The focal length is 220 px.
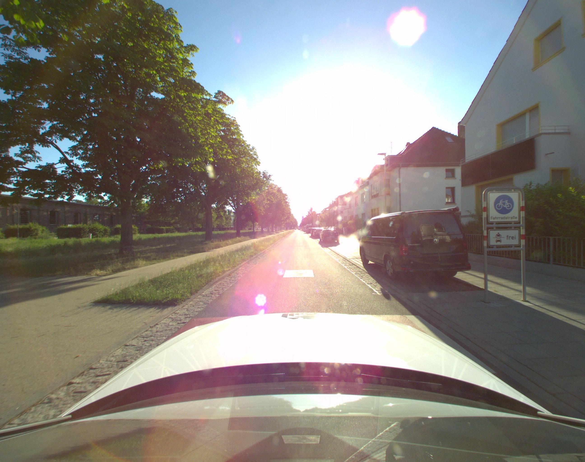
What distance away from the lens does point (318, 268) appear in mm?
8479

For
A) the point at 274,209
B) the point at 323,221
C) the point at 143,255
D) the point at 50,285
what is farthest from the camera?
the point at 323,221

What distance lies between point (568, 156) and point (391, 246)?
7992mm

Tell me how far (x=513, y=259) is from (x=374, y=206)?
1876 cm

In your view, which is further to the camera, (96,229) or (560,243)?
(96,229)

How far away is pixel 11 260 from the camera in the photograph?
948 centimetres

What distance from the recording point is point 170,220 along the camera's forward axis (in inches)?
2731

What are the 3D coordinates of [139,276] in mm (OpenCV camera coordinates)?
(-5057, 1479, 7044)

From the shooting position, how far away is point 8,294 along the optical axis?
5132 mm

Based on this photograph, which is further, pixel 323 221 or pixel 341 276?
pixel 323 221

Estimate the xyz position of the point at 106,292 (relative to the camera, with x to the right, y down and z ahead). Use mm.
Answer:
(-4652, 1507, 5361)

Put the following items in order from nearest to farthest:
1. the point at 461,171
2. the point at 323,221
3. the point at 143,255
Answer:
the point at 143,255 < the point at 461,171 < the point at 323,221

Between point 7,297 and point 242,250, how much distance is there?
9.87 metres

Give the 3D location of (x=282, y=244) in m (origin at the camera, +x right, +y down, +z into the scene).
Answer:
(-1.41, 1.46, 22.19)

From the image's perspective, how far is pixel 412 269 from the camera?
5.70 meters

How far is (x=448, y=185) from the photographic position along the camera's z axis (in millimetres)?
21645

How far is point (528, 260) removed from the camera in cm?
678

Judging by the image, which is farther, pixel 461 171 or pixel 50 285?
pixel 461 171

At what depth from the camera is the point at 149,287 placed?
17.9ft

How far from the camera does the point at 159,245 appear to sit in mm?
17311

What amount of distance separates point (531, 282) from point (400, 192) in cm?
1747

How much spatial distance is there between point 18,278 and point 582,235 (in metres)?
15.5

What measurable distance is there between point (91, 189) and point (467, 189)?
1810cm
